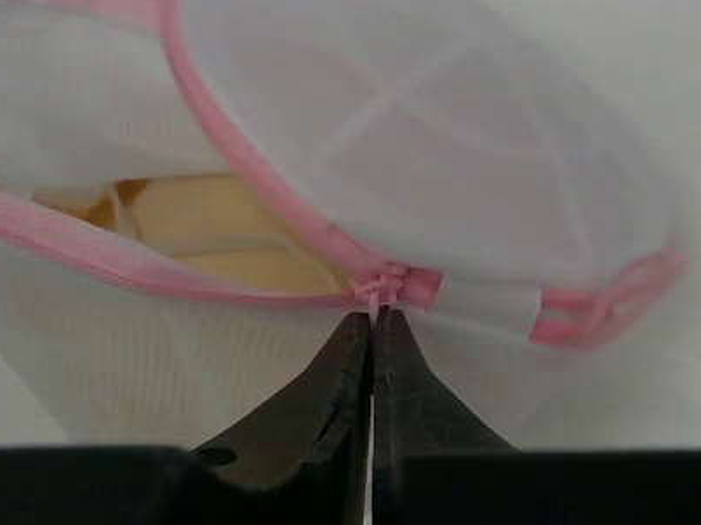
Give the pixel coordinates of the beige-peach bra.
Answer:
[214, 225]

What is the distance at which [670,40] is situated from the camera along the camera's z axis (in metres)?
0.242

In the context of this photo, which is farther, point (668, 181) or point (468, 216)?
point (668, 181)

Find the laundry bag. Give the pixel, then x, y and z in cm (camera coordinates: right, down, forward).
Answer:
(414, 129), at (2.1, -4.4, 22.3)

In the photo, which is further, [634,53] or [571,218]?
[634,53]

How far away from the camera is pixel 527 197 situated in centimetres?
21.8

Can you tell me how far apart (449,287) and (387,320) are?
0.043 m

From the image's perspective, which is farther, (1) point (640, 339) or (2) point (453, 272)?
(1) point (640, 339)

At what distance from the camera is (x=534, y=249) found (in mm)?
205

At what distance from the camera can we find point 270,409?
0.309 feet

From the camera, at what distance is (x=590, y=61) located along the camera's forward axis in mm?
251

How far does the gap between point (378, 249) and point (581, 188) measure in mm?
90

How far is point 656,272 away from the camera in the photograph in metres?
0.224

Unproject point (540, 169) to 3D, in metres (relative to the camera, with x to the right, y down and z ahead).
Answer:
(0.064, -0.031, 0.226)

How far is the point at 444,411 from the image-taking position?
9.1 centimetres

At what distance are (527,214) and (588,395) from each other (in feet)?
0.219

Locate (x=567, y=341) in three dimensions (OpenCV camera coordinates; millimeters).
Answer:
(69, 25, 215)

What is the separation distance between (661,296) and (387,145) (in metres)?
0.106

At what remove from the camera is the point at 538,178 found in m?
0.223
